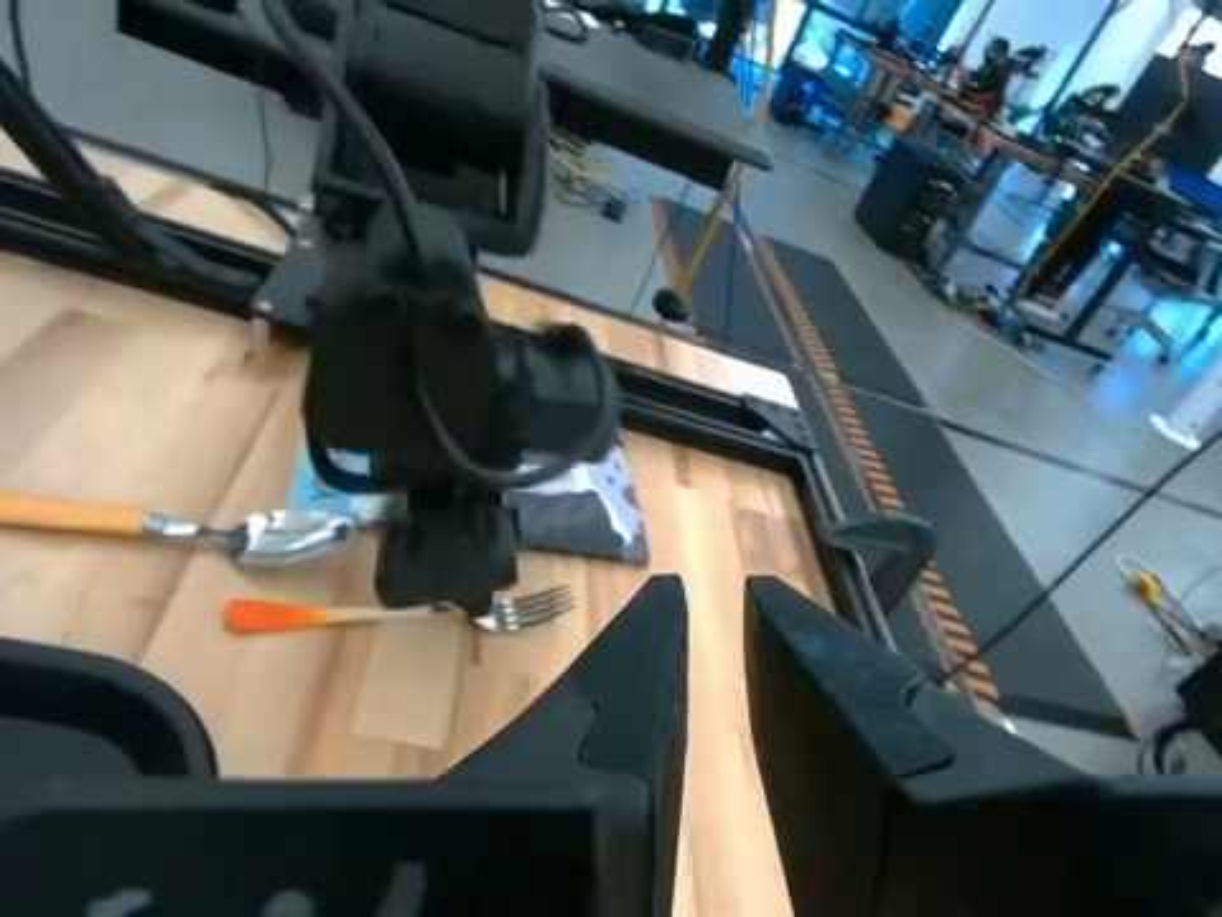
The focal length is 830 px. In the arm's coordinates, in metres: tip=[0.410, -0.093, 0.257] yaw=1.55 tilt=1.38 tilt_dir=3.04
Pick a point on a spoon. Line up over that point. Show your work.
Spoon: pixel (141, 520)
Where the gripper would land: below the picture
Gap right in the picture ≈ -0.174 m
Gap up in the picture ≈ 0.245 m
Picture right, in the arm's axes = (cos(yaw), sin(yaw)) = (cos(1.55), sin(1.55)) = (0.021, 1.000)
Picture up, in the arm's axes = (-sin(yaw), cos(yaw)) = (-1.000, 0.021)
Move = gap right × picture right + gap up × picture up = -0.174 × (0.021, 1.000) + 0.245 × (-1.000, 0.021) = (-0.249, -0.169) m
Target = tip + move = (0.410, -0.093) + (-0.249, -0.169) = (0.161, -0.262) m
Distance to move = √((-0.249)² + (-0.169)²) = 0.301 m
Already lined up (within 0.02 m)? 0.301 ≥ 0.02, so no
